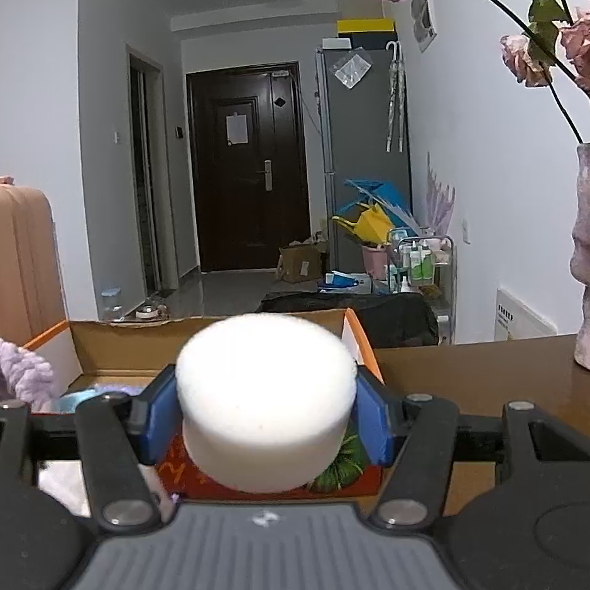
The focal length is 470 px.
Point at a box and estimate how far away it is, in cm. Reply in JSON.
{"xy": [299, 263], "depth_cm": 415.3}
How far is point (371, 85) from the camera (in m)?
2.736
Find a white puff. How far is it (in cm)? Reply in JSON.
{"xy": [264, 386], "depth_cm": 11.7}
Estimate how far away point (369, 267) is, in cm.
267.0
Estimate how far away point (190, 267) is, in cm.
465.8
